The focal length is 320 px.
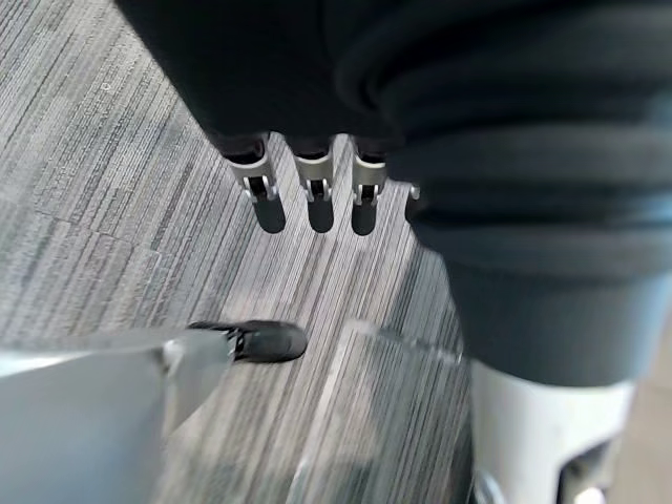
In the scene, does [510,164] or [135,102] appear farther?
[135,102]

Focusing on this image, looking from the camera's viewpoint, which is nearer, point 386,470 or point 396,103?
point 396,103

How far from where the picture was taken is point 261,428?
51.6 cm

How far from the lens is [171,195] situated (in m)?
0.51

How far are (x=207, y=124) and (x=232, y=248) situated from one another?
0.47 metres

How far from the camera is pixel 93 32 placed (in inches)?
19.93

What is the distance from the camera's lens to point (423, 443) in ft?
1.87

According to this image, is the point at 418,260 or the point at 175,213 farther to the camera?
the point at 418,260

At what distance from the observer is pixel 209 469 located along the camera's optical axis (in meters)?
0.49

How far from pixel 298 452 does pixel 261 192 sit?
512mm

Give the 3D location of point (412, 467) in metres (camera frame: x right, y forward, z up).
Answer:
(0.118, 0.562, -0.366)

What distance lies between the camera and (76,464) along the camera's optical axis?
127 mm

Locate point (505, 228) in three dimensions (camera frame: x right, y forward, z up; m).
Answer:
(0.028, 0.055, 0.006)

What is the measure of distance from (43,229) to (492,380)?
2.050 feet

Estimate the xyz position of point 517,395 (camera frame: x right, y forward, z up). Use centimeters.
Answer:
(3.5, 6.5, -2.7)

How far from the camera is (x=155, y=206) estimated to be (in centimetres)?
50.7

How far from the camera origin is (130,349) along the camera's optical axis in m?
0.16

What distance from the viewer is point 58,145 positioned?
0.48m

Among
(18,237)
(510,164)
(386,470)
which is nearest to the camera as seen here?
(510,164)

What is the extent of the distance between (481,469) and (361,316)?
0.49m

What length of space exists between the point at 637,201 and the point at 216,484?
24.46 inches

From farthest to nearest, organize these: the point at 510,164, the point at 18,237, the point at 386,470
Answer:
the point at 386,470 > the point at 18,237 > the point at 510,164

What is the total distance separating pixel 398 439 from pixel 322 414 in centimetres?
14.5
